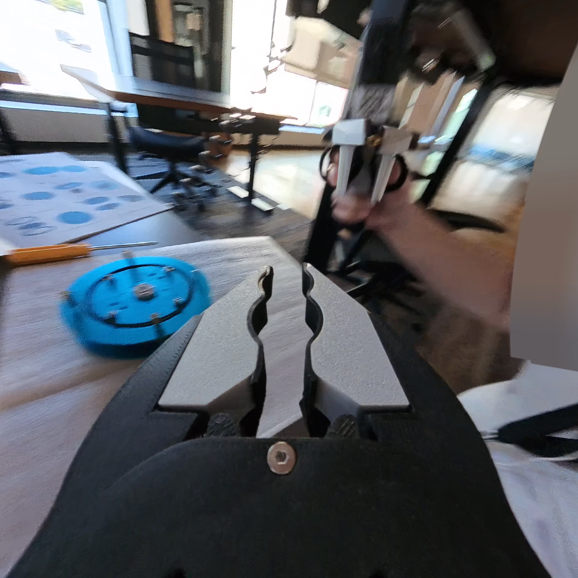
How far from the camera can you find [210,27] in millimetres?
2650

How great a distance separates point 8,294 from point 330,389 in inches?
12.72

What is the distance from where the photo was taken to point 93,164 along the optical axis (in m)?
0.52

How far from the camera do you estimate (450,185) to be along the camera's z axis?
139.19 inches

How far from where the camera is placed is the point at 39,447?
15.0cm

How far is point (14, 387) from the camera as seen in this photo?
0.17 meters

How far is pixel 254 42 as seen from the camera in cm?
337.4

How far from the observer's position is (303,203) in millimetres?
2546

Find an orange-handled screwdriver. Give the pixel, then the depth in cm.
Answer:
(50,253), 27.2 cm

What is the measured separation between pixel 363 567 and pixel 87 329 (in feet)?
0.75

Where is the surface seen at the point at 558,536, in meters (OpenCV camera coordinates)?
(0.160, 0.147, 0.144)

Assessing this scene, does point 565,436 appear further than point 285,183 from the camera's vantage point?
No

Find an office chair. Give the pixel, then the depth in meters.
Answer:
(168, 150), 1.689 meters

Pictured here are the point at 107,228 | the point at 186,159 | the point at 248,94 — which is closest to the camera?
the point at 107,228

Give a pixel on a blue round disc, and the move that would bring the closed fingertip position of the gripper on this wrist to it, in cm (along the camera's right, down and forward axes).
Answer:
(134, 308), offset (-13.5, 3.1, 6.0)

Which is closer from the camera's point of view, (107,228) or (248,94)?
(107,228)

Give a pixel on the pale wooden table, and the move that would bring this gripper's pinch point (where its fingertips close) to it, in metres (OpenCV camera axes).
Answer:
[231,259], offset (-0.080, -0.026, 0.185)

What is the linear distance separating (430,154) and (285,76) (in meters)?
2.68

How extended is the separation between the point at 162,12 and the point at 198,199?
198.7 cm

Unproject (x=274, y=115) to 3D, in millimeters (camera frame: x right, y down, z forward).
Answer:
(-96, -1116, 1559)

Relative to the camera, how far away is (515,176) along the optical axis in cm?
381.3
